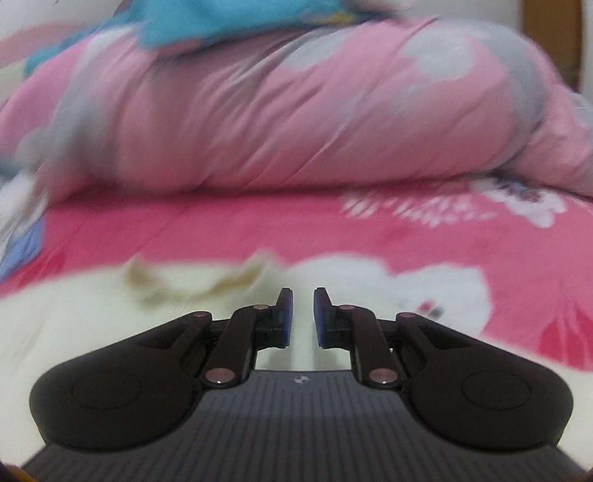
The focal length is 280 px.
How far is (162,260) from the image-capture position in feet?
0.752

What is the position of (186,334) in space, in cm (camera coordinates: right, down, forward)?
(-3.5, 3.1, 7.6)

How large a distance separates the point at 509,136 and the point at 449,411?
1.437 feet

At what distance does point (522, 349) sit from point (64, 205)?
0.577m

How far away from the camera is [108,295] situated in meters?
0.176

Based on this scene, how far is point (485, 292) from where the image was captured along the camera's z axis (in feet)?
0.620

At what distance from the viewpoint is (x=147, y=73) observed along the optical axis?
251 millimetres

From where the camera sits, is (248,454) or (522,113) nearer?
(248,454)

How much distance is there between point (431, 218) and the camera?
0.263 m

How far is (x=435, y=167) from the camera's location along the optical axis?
32.4 cm

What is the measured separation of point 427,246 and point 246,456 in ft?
0.767

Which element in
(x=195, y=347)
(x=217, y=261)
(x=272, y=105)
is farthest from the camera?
(x=272, y=105)

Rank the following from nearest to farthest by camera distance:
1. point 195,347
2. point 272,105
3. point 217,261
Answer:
point 195,347
point 217,261
point 272,105

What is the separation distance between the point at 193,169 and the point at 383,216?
22.2cm

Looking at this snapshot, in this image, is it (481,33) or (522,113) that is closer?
(481,33)

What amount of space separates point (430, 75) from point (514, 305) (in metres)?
0.256

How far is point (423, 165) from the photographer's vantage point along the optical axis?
1.050 ft

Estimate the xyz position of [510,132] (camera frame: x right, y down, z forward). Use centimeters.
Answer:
(31.6, -15.3, 31.3)

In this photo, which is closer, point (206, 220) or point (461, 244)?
point (461, 244)

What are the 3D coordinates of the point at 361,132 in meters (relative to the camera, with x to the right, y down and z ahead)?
(0.067, -0.113, 0.290)

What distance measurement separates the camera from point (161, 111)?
0.269 metres

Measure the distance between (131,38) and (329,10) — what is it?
0.262m

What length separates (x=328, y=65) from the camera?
259mm
